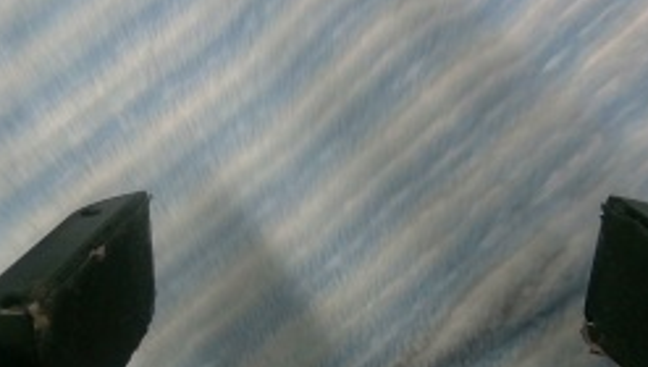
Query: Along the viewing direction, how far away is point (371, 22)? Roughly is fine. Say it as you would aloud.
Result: Fourteen centimetres
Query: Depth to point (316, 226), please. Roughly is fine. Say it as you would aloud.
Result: Thirteen centimetres
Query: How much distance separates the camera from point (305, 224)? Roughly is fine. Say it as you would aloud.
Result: Thirteen centimetres
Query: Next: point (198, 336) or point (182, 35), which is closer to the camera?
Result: Point (198, 336)
